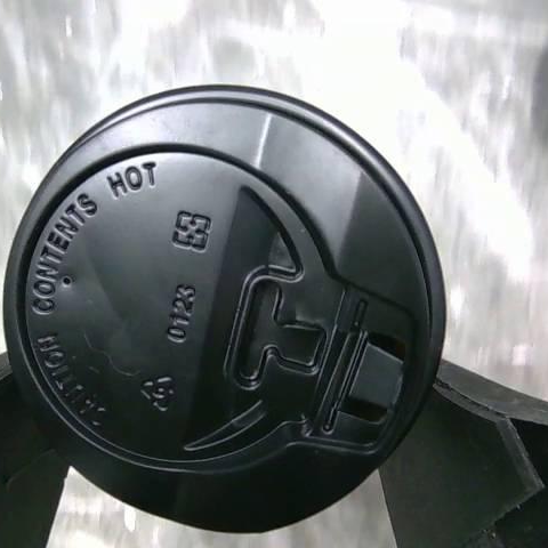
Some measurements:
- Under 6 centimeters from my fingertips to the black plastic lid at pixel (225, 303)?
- no
